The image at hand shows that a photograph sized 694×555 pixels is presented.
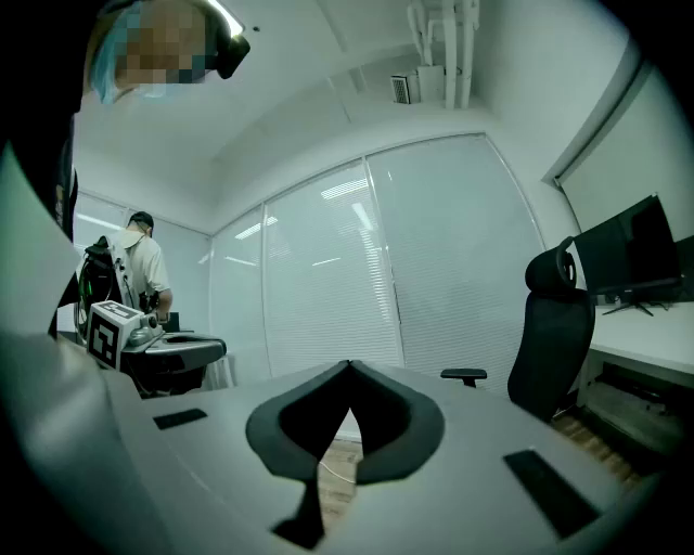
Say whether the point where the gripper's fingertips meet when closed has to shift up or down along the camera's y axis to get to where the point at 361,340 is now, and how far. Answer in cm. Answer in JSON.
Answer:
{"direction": "down", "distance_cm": 41.9}

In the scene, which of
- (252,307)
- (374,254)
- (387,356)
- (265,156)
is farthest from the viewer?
(265,156)

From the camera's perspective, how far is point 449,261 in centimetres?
105.7

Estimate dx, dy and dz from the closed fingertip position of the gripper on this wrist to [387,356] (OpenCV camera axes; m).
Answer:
(0.286, 0.510, 0.994)

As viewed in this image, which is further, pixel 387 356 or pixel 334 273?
pixel 334 273

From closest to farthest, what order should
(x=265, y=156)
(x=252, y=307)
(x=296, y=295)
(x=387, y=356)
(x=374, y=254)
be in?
(x=387, y=356) → (x=374, y=254) → (x=296, y=295) → (x=252, y=307) → (x=265, y=156)

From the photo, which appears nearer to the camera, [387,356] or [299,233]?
[387,356]

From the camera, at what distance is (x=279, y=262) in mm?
1577

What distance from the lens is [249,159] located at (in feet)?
6.971

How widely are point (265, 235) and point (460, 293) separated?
6.450ft

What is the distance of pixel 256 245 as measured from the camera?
1.753m

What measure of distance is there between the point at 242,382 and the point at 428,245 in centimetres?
241.1

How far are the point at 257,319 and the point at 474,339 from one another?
1.940m

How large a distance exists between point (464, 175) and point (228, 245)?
2873mm

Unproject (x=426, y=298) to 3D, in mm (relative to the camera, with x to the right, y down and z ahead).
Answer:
(543, 142, 1075)

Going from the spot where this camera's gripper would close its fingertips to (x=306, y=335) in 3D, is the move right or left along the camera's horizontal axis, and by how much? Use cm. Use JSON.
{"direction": "left", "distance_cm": 36.1}

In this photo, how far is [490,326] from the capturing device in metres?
0.888

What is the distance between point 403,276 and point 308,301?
816mm

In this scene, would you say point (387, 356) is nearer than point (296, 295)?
Yes

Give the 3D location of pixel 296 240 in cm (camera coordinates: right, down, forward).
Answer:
(-51.6, -37.7, 154.5)

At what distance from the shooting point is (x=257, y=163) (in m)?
2.019

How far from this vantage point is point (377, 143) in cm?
142.3

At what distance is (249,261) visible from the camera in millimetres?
1750

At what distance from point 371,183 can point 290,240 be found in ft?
3.136

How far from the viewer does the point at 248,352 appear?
5.128 ft

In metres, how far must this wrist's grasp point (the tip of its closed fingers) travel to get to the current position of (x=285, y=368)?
1.600

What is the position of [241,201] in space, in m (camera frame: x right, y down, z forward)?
(-1.576, -1.133, 2.010)
